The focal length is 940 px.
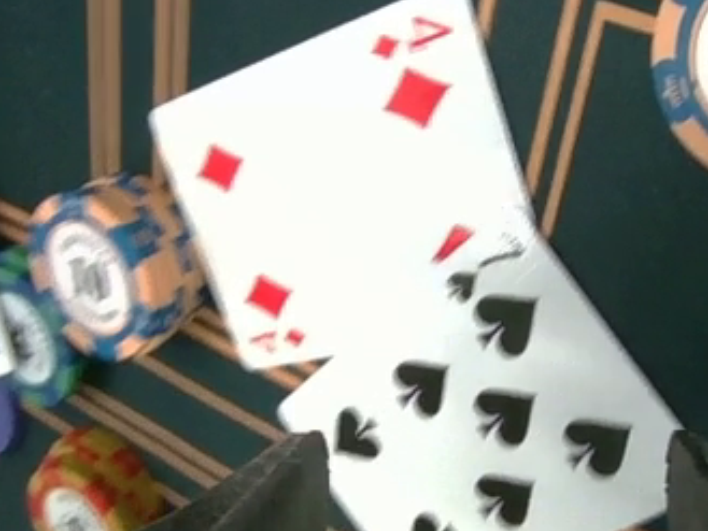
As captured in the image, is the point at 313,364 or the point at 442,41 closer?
the point at 442,41

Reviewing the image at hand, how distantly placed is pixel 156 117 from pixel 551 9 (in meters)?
0.10

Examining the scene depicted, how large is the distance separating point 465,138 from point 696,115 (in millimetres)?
45

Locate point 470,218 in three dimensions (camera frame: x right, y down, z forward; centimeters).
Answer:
(2.2, -0.9, 17.6)

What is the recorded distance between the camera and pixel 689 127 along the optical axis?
14.2 centimetres

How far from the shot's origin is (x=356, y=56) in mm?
182

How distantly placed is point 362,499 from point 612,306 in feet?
0.28

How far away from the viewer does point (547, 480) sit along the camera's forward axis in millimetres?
183

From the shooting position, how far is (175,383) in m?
0.25

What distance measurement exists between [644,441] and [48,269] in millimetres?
145

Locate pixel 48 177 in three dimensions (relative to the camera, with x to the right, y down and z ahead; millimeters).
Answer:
(-76, -22, 252)

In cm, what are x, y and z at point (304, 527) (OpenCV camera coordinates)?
(-0.7, 3.6, 12.8)

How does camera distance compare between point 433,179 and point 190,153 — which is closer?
point 433,179

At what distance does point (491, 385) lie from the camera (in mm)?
185

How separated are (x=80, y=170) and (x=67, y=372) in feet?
0.17

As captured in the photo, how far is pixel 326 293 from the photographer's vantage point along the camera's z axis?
8.08 inches

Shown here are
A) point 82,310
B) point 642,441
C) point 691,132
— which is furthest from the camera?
point 82,310

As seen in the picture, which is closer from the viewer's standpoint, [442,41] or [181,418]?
[442,41]

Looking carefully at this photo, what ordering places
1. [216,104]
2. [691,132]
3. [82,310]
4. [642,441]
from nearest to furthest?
[691,132]
[642,441]
[216,104]
[82,310]

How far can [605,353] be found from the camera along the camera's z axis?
0.547 ft

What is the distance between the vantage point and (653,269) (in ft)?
0.51

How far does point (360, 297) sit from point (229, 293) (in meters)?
0.04

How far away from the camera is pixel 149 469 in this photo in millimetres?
267
